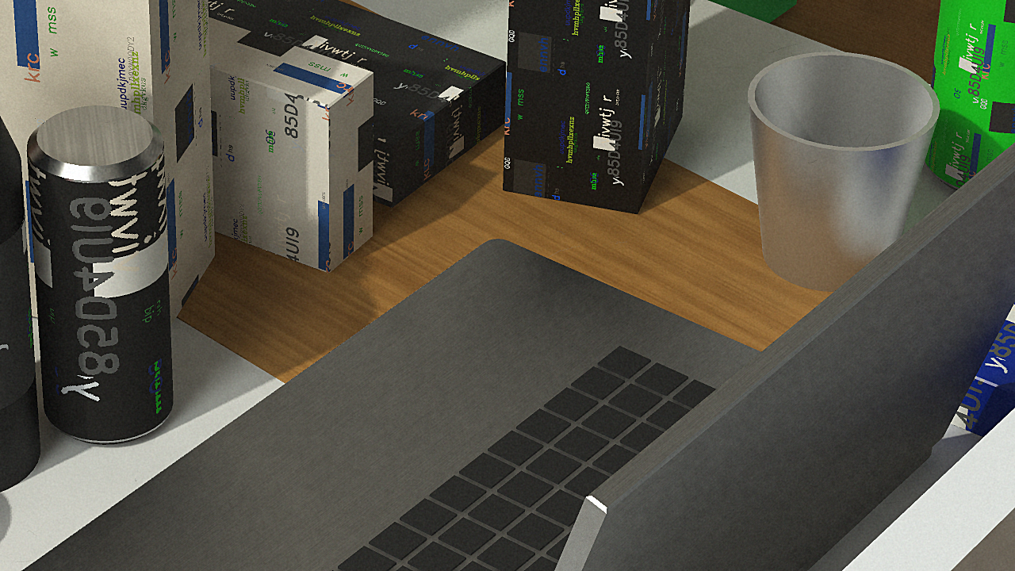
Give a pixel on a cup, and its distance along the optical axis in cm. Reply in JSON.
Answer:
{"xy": [829, 185], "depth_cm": 136.2}

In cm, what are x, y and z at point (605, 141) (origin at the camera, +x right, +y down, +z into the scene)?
(4.4, -6.5, 143.2)

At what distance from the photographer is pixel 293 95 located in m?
1.36

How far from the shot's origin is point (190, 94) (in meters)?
1.34

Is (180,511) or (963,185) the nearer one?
(963,185)

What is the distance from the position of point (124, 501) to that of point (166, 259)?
0.10 m

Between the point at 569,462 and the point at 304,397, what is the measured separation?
0.379 ft

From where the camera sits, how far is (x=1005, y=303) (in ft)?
4.05

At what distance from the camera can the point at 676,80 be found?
1.49 meters

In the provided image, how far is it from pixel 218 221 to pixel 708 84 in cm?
26.9

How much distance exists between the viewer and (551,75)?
1421 mm

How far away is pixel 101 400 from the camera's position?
128.1 centimetres

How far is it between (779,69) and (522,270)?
145 millimetres

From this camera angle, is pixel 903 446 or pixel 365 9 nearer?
pixel 903 446

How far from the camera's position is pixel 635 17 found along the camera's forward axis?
139.3 cm

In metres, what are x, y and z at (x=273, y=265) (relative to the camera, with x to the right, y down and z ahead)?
(-0.103, -0.009, 1.408)

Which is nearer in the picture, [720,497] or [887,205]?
[720,497]

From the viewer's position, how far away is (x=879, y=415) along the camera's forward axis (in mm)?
1173
